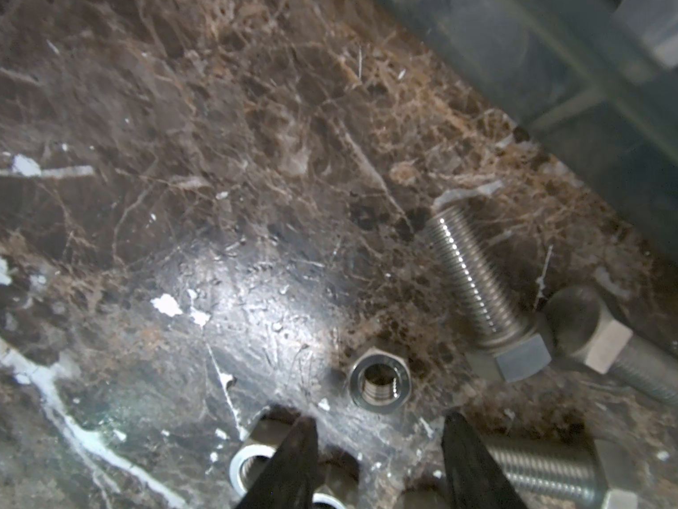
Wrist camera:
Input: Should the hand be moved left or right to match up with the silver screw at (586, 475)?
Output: right
